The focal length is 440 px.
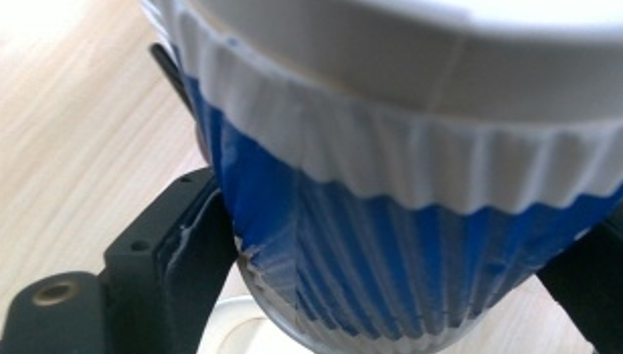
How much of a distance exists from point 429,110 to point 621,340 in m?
0.050

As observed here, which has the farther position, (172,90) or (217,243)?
(172,90)

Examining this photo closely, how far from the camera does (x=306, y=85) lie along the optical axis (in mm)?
42

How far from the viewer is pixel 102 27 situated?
0.353m

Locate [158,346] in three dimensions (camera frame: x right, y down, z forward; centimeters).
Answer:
(-2.4, 2.7, 7.2)

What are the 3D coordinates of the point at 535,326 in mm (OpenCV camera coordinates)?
(153, 103, 293)

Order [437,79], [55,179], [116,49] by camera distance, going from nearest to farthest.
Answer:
[437,79] → [55,179] → [116,49]

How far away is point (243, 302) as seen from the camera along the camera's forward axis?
296 mm

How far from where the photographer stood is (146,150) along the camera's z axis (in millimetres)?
325

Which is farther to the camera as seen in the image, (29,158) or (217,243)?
(29,158)

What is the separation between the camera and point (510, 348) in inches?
11.40

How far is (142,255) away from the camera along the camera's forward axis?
6.7cm

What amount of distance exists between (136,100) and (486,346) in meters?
0.306

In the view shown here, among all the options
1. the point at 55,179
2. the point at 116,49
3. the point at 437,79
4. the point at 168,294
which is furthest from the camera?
the point at 116,49

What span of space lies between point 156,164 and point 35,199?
0.084m

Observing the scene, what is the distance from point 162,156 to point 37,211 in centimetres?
9.0

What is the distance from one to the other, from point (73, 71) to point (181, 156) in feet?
0.360

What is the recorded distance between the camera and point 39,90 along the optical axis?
0.337 metres

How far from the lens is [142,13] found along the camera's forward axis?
357 millimetres

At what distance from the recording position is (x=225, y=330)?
29.1 centimetres

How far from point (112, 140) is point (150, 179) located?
0.042 meters

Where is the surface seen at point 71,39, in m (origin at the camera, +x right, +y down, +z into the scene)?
(-0.186, -0.108, 0.349)
